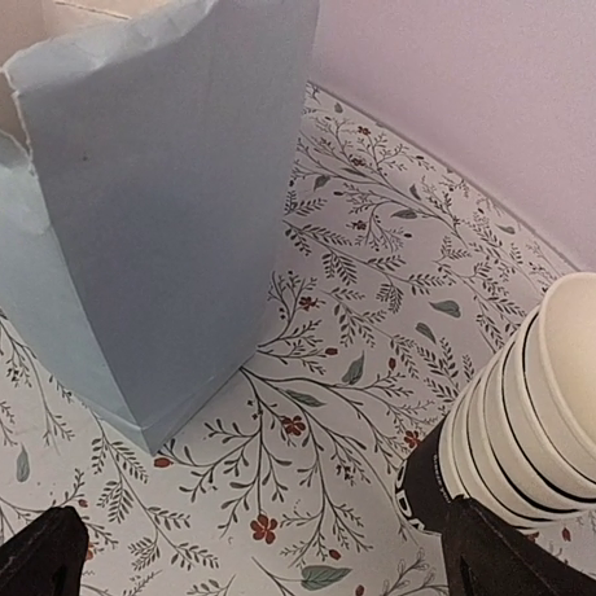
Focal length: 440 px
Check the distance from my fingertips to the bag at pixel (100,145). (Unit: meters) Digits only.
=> 0.097
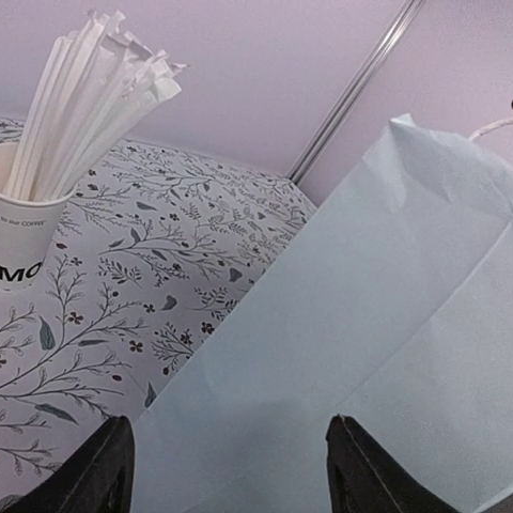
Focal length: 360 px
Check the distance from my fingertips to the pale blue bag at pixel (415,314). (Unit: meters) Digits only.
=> 0.077
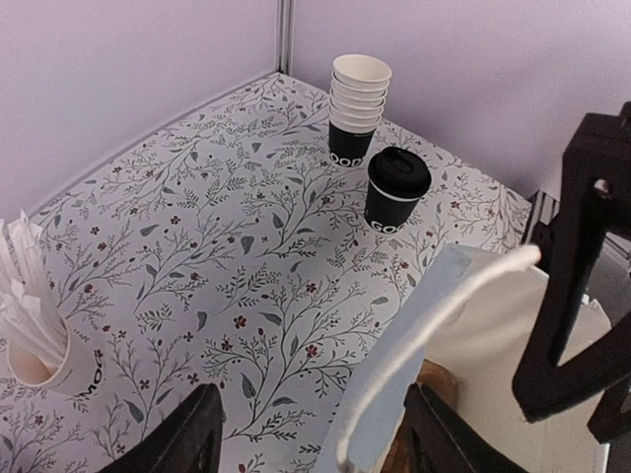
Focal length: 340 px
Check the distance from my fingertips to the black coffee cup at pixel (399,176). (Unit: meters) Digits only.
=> 0.366
